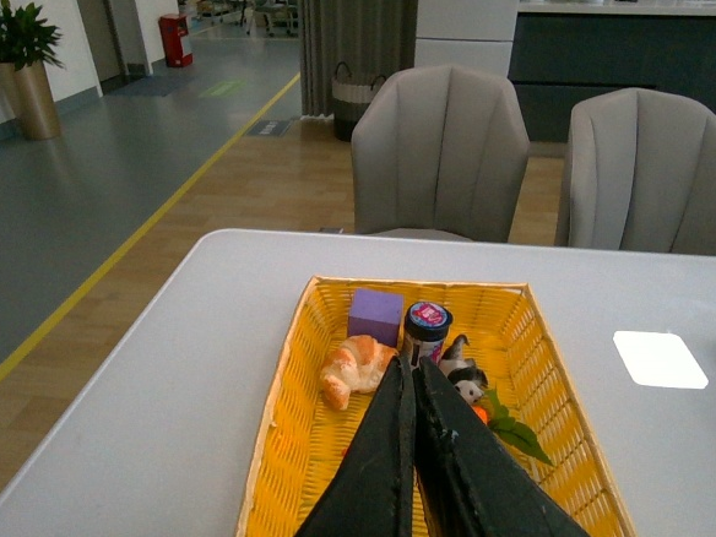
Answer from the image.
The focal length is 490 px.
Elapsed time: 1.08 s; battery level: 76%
Give me the depth of the yellow basket seen at (x=286, y=384). Give it in mm. 460 mm.
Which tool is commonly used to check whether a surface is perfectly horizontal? A spirit level
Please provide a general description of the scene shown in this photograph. A yellow basket holding several small items, including what looks like a croissant and a purple block, rests on a white table. Upholstered grey chairs stand on the far side of the table, and an open indoor area with a potted plant is visible beyond. Dark gripper fingers extend into the view from the bottom edge.
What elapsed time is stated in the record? The stated elapsed time is 1.08 s.
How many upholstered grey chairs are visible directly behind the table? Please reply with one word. Two
